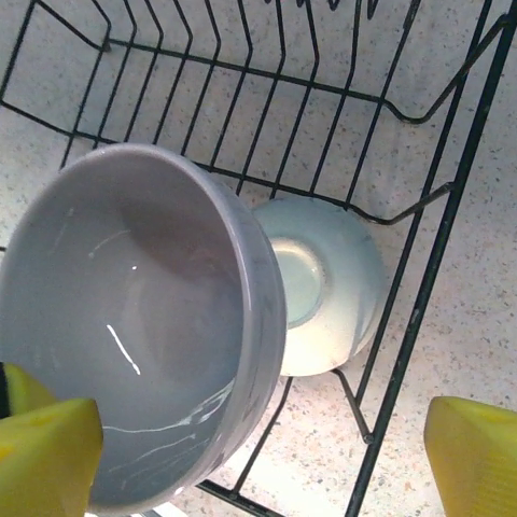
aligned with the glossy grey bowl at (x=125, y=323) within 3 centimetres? no
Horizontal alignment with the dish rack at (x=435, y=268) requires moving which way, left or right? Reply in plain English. In the photo, the dish rack at (x=435, y=268) is found to the right of the gripper.
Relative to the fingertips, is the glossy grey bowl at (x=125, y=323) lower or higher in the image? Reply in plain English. The glossy grey bowl at (x=125, y=323) is higher in the image.
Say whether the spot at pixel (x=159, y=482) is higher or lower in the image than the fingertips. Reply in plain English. In the image, the spot at pixel (x=159, y=482) appears lower than the fingertips.
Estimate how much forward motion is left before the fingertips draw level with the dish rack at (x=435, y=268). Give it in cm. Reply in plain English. Counting only the direction the gripper points, the dish rack at (x=435, y=268) is ahead of the jaw tips by 9.0 centimetres.
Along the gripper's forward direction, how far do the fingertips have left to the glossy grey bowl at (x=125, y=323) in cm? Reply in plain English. Looking down the gripper's axis, the fingertips are behind the glossy grey bowl at (x=125, y=323) by 8.4 centimetres.
